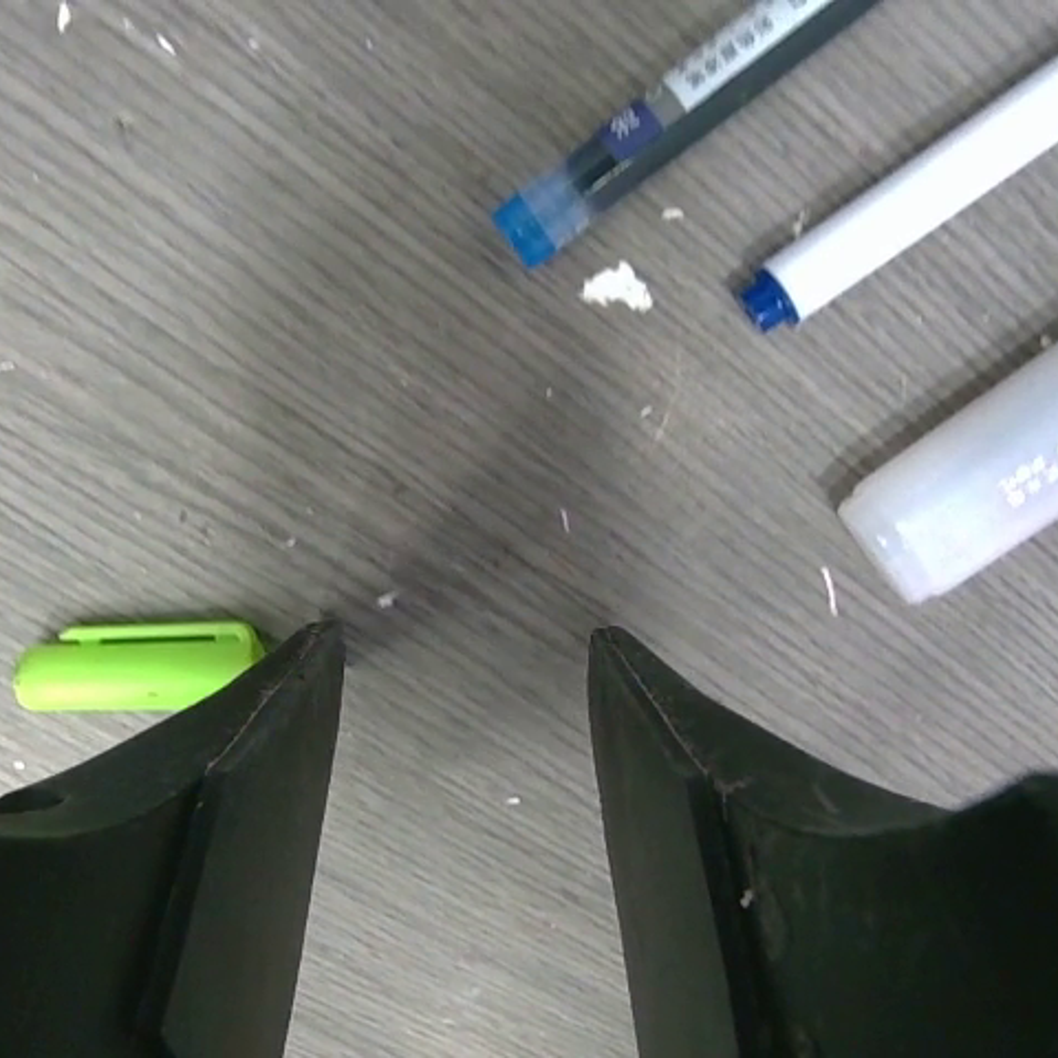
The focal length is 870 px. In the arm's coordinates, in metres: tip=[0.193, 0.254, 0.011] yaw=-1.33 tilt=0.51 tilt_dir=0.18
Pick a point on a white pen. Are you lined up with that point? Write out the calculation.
White pen: pixel (995, 144)
Spot straight below the gripper: (462, 636)
Offset right in the image ≈ 0.072 m
Offset up in the image ≈ 0.078 m
Image right, in the arm's axes = (cos(yaw), sin(yaw)) = (cos(-1.33), sin(-1.33)) = (0.238, -0.971)
Image up, in the arm's axes = (-sin(yaw), cos(yaw)) = (0.971, 0.238)
Move = offset right * image right + offset up * image up = 0.072 * (0.238, -0.971) + 0.078 * (0.971, 0.238) = (0.093, -0.051) m
Goal = tip + move = (0.193, 0.254) + (0.093, -0.051) = (0.286, 0.203) m
Distance to move = sqrt(0.093^2 + (-0.051)^2) = 0.106 m
Lined up (within 0.02 m)? 0.106 >= 0.02, so no
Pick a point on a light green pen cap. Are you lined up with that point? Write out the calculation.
Light green pen cap: pixel (98, 666)
Spot straight below the gripper: (462, 636)
Offset right in the image ≈ -0.061 m
Offset up in the image ≈ 0.000 m
Image right, in the arm's axes = (cos(yaw), sin(yaw)) = (cos(-1.33), sin(-1.33)) = (0.238, -0.971)
Image up, in the arm's axes = (-sin(yaw), cos(yaw)) = (0.971, 0.238)
Move = offset right * image right + offset up * image up = -0.061 * (0.238, -0.971) + 0.000 * (0.971, 0.238) = (-0.015, 0.059) m
Goal = tip + move = (0.193, 0.254) + (-0.015, 0.059) = (0.178, 0.313) m
Distance to move = sqrt((-0.015)^2 + 0.059^2) = 0.061 m
Lined up (within 0.02 m)? 0.061 >= 0.02, so no
